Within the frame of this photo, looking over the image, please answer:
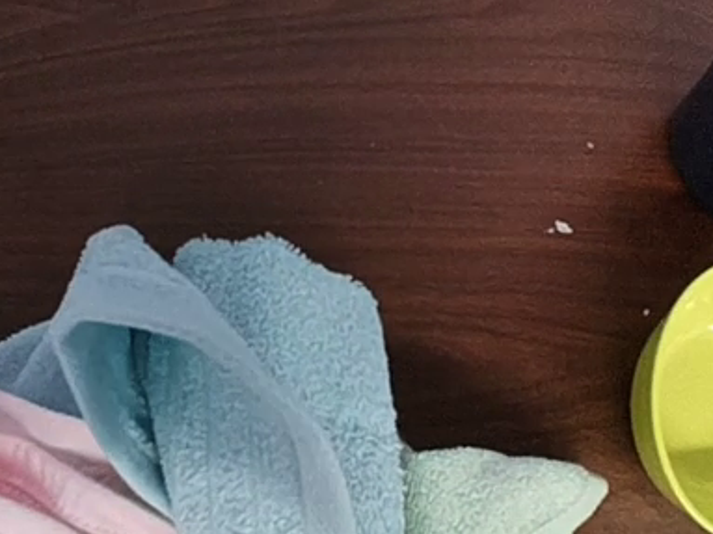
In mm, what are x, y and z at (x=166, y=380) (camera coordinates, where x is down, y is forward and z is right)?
(32, 167, -53)

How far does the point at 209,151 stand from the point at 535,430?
0.617ft

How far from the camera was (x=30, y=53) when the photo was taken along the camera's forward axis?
0.29 meters

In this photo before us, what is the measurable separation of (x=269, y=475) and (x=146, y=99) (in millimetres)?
202

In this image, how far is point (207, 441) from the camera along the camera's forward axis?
0.16 metres

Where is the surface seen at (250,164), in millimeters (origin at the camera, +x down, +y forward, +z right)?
(-46, 275, -47)

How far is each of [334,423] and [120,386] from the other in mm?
63

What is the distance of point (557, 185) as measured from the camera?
282mm

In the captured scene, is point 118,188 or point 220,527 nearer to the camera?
point 220,527

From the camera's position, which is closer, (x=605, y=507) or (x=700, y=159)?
(x=605, y=507)

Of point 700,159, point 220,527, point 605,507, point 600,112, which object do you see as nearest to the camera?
point 220,527

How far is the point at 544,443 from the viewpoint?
24.9 cm

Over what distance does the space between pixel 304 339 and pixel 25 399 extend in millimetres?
98

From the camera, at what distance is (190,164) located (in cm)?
27.4

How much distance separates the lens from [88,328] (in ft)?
0.52

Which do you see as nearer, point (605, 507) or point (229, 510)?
point (229, 510)

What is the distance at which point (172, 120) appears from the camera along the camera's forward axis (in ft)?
0.92

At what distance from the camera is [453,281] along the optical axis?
266 mm

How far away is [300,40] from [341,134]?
58 mm

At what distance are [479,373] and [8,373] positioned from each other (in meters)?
0.19

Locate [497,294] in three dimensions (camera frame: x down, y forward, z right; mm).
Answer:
(12, 266, 61)

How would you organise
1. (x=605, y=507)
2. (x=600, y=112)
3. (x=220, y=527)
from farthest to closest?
(x=600, y=112)
(x=605, y=507)
(x=220, y=527)

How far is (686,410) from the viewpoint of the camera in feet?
0.81
